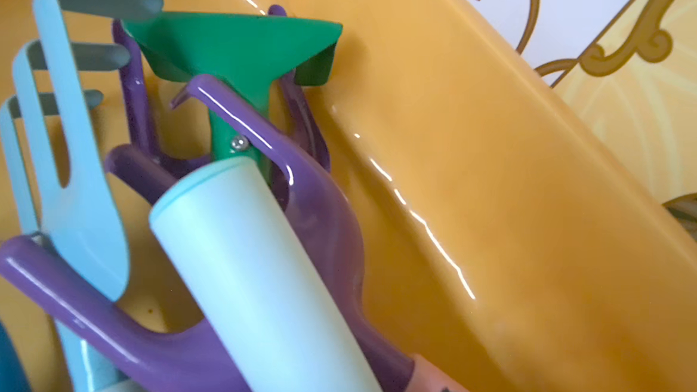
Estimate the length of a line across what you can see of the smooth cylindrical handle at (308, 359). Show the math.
True size ~ 2.2 cm
Endpoints: (253, 391), (352, 335)
Size in pixels = sqrt((352 - 253)**2 + (391 - 335)**2) = 114 px
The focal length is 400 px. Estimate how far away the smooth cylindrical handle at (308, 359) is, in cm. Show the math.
Distance = focal length * true size / size in pixels = 400 * 2.2 / 114 = 7.7 cm
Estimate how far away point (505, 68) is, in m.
0.14
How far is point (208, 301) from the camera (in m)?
0.08
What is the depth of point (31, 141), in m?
0.11
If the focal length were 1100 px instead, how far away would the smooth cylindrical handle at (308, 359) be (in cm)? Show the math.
Distance = focal length * true size / size in pixels = 1100 * 2.2 / 114 = 21.2 cm
